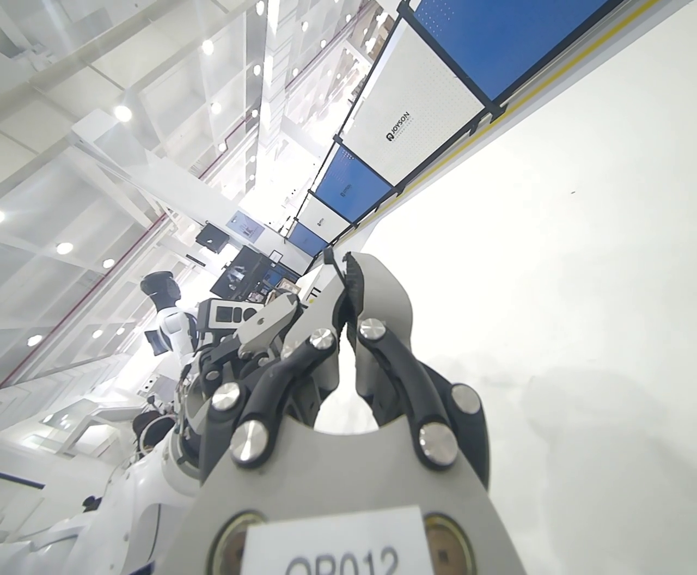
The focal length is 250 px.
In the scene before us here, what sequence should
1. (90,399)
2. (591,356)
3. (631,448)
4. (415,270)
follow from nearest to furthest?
(631,448)
(591,356)
(415,270)
(90,399)

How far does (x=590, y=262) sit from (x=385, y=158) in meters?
2.36

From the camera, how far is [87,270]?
3810 mm

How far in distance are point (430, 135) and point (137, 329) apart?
600.3cm

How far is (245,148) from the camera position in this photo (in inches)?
186.50

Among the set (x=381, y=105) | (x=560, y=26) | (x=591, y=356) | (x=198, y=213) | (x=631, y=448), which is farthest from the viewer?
(x=198, y=213)

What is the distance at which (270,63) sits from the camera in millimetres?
3982

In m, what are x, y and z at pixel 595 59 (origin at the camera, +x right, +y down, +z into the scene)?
(1.003, -0.916, 1.051)

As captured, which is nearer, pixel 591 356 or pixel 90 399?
pixel 591 356

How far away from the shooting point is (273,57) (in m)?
3.92

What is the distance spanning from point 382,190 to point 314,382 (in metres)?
2.76

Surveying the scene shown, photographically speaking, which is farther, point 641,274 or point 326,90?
point 326,90

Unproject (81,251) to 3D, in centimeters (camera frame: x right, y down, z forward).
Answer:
(-418.1, -27.1, 355.8)

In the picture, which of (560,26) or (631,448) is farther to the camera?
(560,26)

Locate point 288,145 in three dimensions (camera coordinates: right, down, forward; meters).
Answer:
(-1.636, -2.636, 5.113)

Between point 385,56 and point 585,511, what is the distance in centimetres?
213.6

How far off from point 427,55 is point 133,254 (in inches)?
199.87

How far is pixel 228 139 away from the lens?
4.49 metres

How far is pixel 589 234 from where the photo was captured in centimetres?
19.3

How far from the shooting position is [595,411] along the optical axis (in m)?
0.13

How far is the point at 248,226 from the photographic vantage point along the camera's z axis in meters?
3.71

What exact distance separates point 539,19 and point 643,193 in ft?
5.47

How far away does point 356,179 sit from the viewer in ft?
8.75
